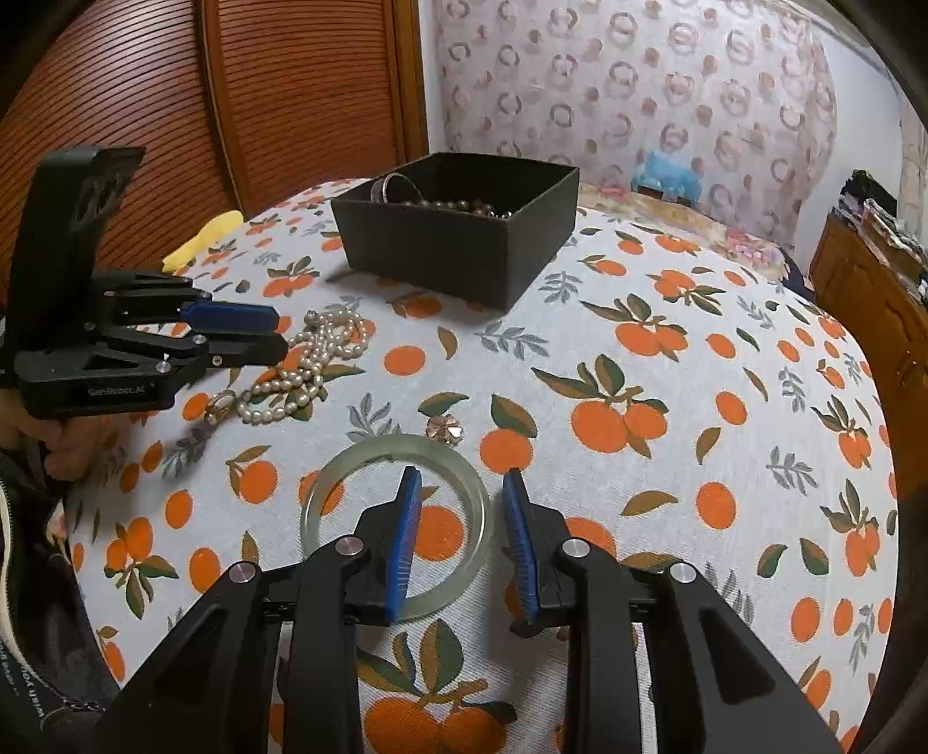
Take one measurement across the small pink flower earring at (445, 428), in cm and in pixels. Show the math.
Actual span: about 1.6 cm
Edge pixels: (426, 422), (462, 434)
Apparent span = sqrt((462 - 426)^2 + (434 - 422)^2) = 38 px
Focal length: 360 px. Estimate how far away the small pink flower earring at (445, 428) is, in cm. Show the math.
Depth = focal length * actual span / apparent span = 360 * 1.6 / 38 = 15.2 cm
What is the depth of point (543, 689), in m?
0.082
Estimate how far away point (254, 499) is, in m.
0.131
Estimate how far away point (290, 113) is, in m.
0.697
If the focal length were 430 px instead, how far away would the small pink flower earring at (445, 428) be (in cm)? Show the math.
Depth = focal length * actual span / apparent span = 430 * 1.6 / 38 = 18.1 cm
